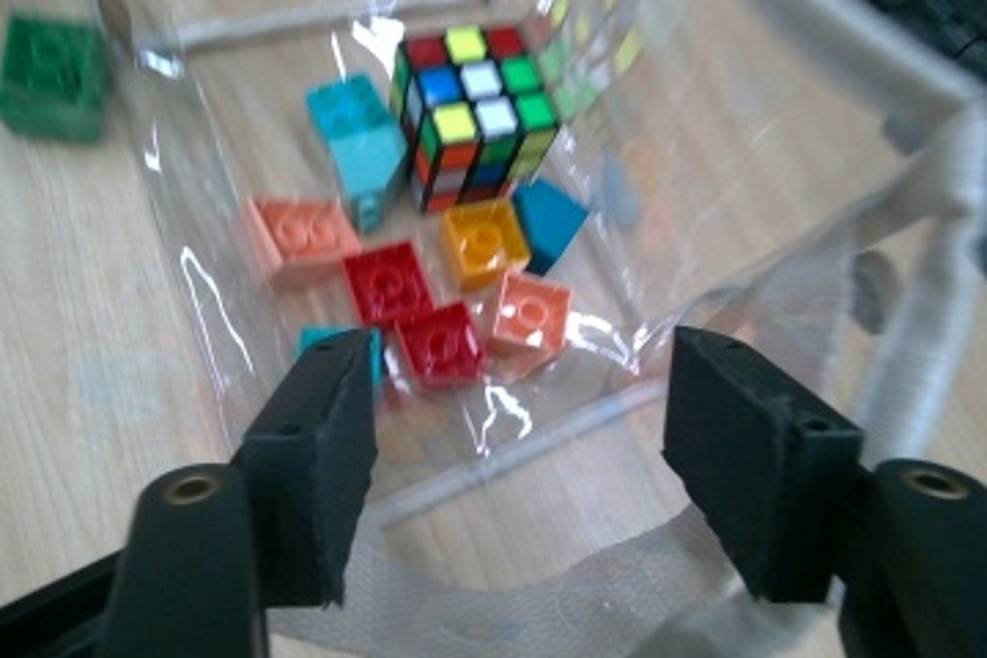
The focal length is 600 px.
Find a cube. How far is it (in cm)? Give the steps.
Position in the image: (472, 111)
Edges: (405, 129), (546, 95)
Size in pixels = sqrt((546 - 405)**2 + (129 - 95)**2) = 145 px
Physical size ~ 6.2 cm
Depth = focal length * physical size / size in pixels = 600 * 6.2 / 145 = 25.7 cm
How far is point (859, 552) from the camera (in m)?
0.067
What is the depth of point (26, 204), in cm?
24.7
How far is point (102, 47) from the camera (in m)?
0.260
